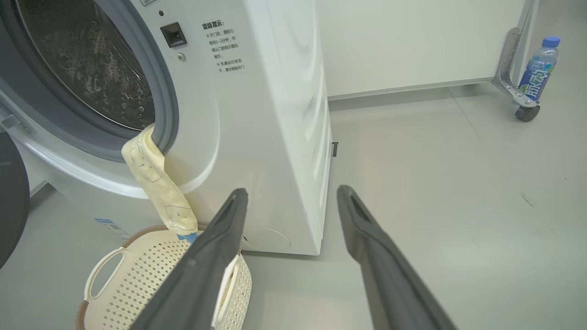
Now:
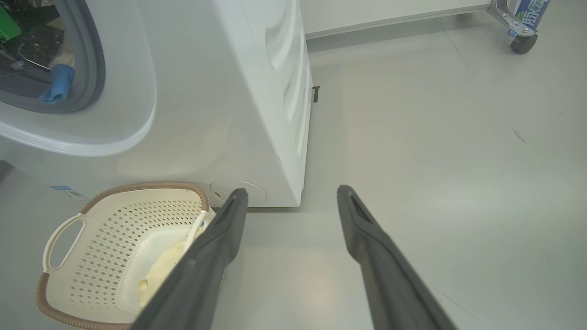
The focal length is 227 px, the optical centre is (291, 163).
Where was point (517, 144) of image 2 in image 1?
[524, 208]
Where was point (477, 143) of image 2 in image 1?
[486, 205]
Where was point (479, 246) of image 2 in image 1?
[490, 307]
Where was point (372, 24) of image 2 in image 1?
[387, 91]
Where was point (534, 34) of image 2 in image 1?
[537, 105]
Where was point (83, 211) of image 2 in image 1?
[125, 245]
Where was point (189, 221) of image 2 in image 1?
hidden
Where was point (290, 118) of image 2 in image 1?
[315, 176]
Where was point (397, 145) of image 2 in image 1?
[410, 202]
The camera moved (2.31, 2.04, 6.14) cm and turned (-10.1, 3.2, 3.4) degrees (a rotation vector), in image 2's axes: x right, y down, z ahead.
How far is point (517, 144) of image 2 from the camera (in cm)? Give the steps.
Match in image 1: (524, 208)
Lens distortion: too large to triangulate
Depth by eye ≈ 43.6 cm
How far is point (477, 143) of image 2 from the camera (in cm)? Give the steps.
Match in image 1: (486, 205)
Lens distortion: too large to triangulate
Depth by eye ≈ 45.9 cm
